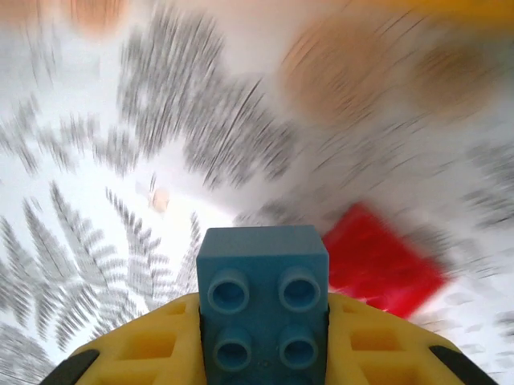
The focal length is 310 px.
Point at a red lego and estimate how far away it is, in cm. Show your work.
Location: (384, 269)
Edge pixels: (328, 232), (422, 305)
Size in pixels = √((422 − 328)² + (305 − 232)²) = 119 px
Real size ≈ 4.9 cm
Depth = focal length × real size / size in pixels = 310 × 4.9 / 119 = 12.8 cm
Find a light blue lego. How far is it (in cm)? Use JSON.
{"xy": [263, 309], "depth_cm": 7.6}
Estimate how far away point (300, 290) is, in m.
0.077
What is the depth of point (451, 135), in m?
0.117
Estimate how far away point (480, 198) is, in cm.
11.9
